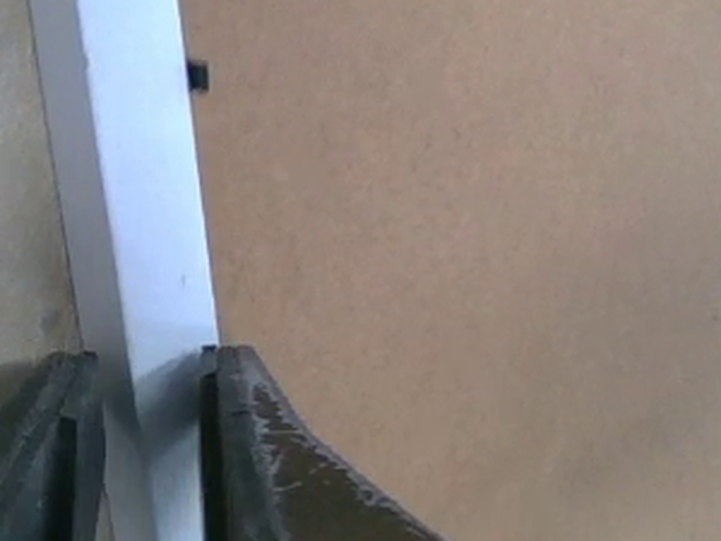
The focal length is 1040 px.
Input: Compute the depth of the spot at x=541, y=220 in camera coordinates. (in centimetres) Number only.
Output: 20.5
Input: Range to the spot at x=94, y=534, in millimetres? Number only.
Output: 151
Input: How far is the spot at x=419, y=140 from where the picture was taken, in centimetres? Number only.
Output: 17.9
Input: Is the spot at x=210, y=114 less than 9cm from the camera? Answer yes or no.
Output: No.
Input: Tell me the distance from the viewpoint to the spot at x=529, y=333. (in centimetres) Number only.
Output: 21.0
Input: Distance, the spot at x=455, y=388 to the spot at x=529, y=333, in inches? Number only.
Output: 0.9
